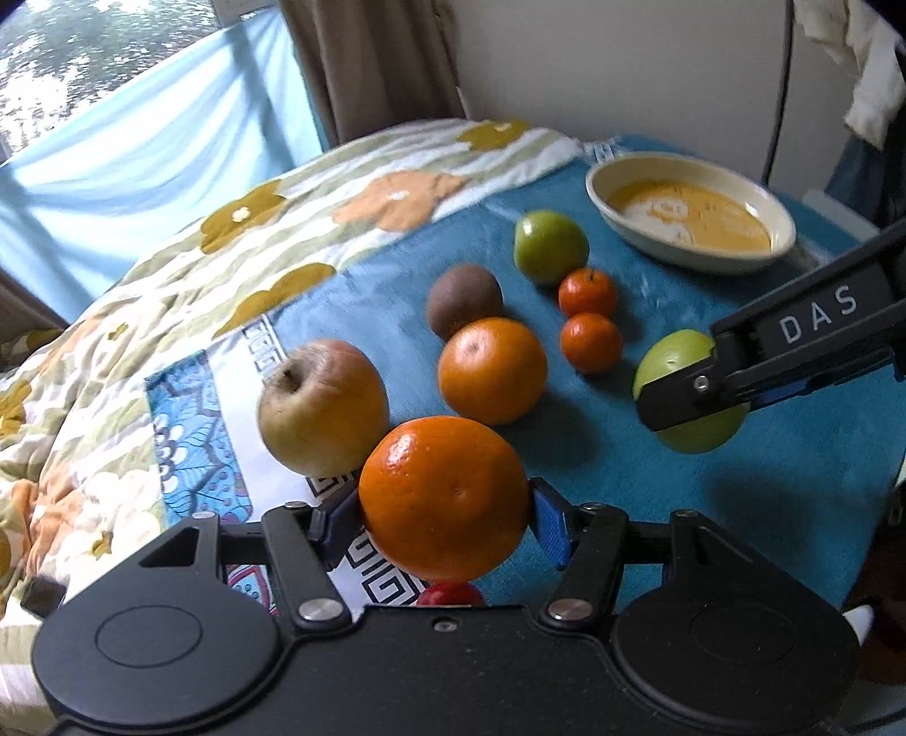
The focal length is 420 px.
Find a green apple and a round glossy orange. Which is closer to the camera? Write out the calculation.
Green apple: at (552, 246), depth ≈ 27.3 cm
Round glossy orange: at (589, 338), depth ≈ 22.9 cm
Depths: 22.9 < 27.3
Closer: round glossy orange
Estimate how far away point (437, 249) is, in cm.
36.1
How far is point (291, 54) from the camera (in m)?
1.060
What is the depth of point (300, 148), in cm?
135.2
